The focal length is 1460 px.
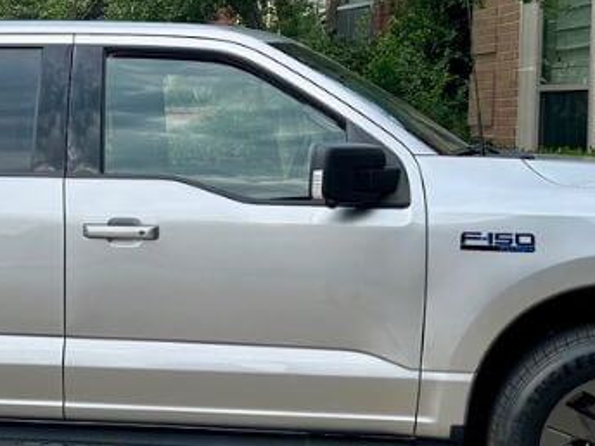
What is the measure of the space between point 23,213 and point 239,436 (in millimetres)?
1157

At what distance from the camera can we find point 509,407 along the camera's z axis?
206 inches

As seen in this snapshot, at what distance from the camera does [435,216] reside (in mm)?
5274

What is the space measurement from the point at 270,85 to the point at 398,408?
130cm

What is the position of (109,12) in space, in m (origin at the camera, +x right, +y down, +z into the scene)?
(-1.57, -1.75, 12.18)

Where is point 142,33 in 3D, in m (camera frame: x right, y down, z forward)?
(-0.60, -0.73, 5.66)

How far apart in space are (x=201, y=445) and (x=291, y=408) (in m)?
0.36

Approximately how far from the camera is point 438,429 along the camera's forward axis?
5.31 meters

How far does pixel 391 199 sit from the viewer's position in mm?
5315

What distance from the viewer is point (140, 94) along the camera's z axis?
560cm

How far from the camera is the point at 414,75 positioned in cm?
1178

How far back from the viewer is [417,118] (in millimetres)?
5943

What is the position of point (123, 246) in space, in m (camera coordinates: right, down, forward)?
(-0.64, 0.08, 5.33)

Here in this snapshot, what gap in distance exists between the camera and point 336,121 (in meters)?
5.51

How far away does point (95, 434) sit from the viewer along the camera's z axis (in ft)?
17.8

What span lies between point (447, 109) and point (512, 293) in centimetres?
748
